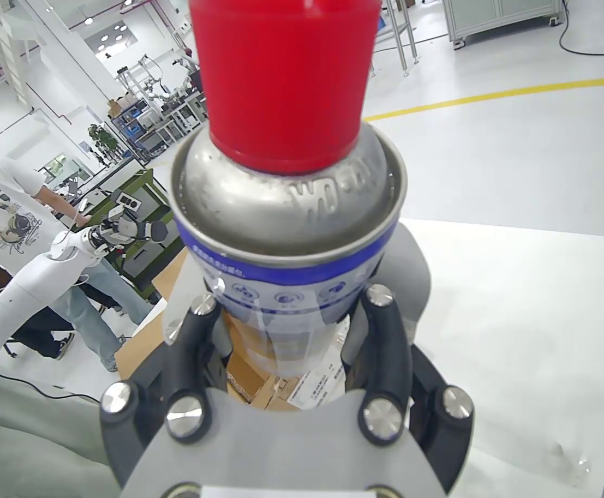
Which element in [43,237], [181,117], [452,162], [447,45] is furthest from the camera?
[181,117]

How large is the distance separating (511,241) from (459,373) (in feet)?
0.79

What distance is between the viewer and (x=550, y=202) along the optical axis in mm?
1112

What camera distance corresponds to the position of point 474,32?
2.46 meters

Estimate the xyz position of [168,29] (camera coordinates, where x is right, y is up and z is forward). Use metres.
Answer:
(-2.989, 4.877, 5.276)

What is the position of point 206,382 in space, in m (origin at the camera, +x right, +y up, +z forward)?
(-0.027, -0.038, 0.072)

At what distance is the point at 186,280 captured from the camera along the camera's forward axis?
101mm

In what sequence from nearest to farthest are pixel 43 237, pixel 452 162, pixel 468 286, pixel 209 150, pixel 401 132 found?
pixel 209 150 < pixel 468 286 < pixel 43 237 < pixel 452 162 < pixel 401 132

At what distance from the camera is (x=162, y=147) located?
4.89m

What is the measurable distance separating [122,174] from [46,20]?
16.121ft

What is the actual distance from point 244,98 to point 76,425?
1098 millimetres

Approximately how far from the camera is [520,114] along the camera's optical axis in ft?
5.12

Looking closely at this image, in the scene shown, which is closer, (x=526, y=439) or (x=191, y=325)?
(x=191, y=325)

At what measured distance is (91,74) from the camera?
4.24 m

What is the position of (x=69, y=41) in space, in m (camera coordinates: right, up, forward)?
(-4.050, 3.608, 3.902)

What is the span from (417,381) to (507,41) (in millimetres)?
3531

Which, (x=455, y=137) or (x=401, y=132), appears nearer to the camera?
(x=455, y=137)

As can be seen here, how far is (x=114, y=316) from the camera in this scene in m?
2.17

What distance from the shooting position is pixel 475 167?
146.4 cm

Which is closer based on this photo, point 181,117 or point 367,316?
point 367,316

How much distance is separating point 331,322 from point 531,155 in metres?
1.80

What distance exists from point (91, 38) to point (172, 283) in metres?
7.11

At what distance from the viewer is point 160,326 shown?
0.48 m
